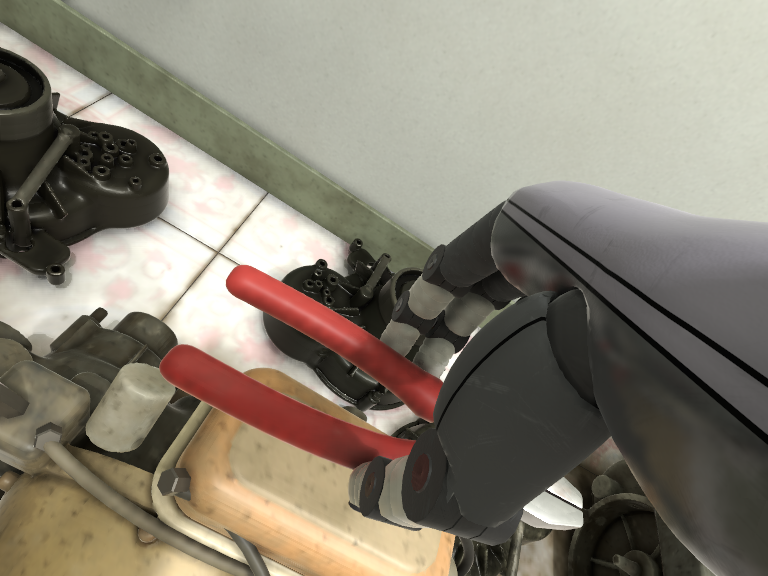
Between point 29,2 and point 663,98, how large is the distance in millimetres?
908

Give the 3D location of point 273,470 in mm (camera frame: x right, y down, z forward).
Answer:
(-66, 108, 256)

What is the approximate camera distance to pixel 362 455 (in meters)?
0.15

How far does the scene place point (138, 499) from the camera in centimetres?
26.7

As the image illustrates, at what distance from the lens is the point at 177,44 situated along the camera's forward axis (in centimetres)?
64.7

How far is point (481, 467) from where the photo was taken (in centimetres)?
8.2

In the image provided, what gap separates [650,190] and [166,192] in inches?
27.31

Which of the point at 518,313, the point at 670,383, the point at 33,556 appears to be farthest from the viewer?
the point at 33,556

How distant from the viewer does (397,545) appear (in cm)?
27.0

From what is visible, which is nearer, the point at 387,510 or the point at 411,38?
the point at 387,510

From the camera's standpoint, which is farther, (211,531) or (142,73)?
(142,73)

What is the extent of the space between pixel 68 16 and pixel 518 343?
872mm

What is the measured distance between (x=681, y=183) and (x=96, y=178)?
0.77 metres

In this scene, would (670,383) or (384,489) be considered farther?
(384,489)

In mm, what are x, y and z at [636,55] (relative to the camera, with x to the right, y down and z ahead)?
(293, -270, 501)

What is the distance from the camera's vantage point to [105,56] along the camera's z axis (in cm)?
68.3

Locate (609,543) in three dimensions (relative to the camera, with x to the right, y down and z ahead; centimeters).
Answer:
(36.7, 41.5, 70.2)

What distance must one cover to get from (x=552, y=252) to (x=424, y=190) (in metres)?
0.64

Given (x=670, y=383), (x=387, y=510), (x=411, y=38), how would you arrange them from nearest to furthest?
(x=670, y=383), (x=387, y=510), (x=411, y=38)

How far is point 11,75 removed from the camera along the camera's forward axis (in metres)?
0.48

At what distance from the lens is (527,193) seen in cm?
11.1

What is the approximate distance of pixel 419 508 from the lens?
93 mm
